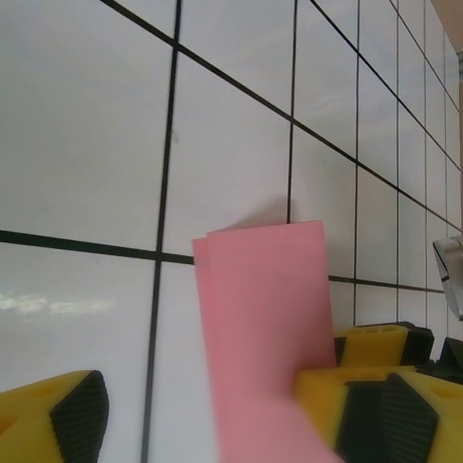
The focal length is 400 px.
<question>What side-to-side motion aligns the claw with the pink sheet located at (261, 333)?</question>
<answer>10 mm to the right</answer>
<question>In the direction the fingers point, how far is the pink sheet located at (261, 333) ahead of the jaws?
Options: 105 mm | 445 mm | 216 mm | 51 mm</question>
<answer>105 mm</answer>
